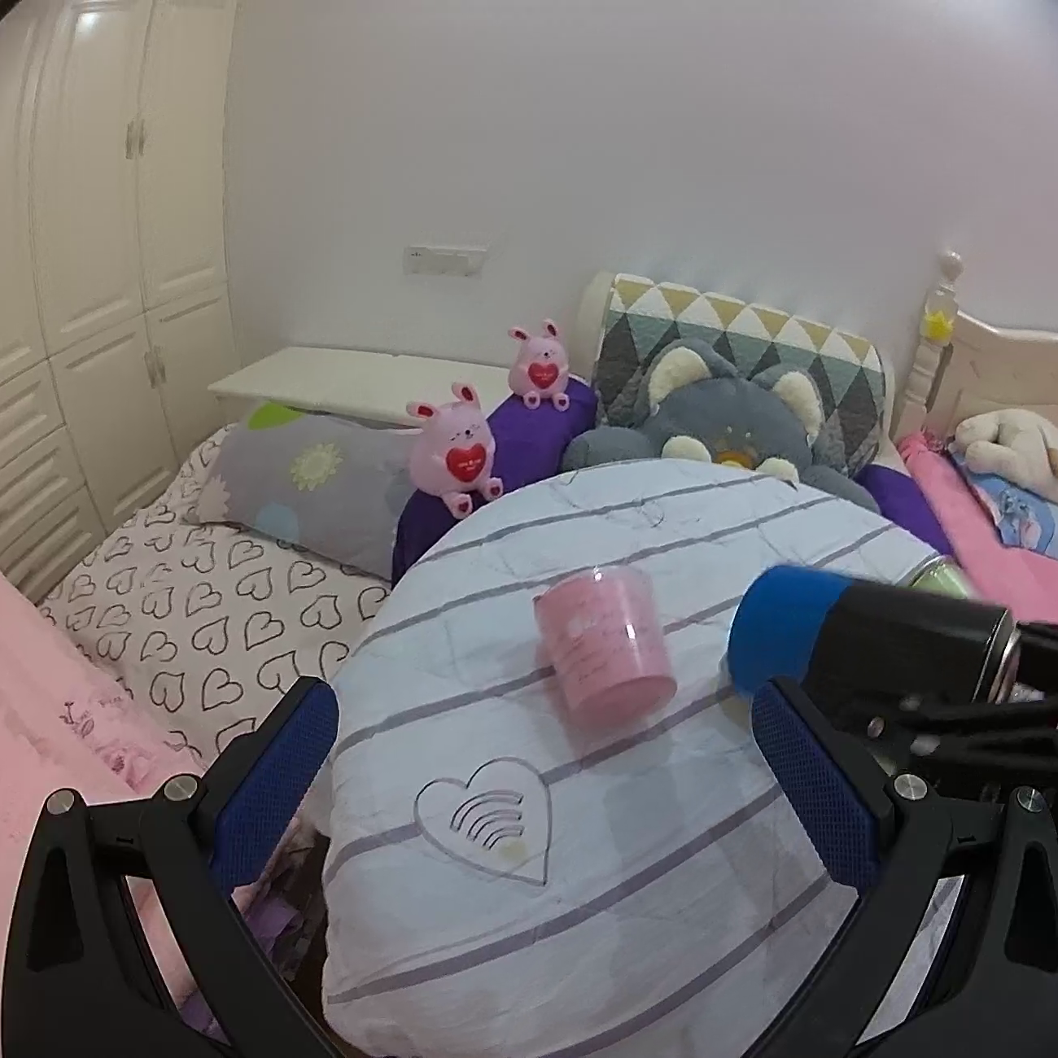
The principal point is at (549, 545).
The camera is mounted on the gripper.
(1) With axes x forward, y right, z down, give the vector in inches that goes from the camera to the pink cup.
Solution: (9.3, 1.2, 2.1)
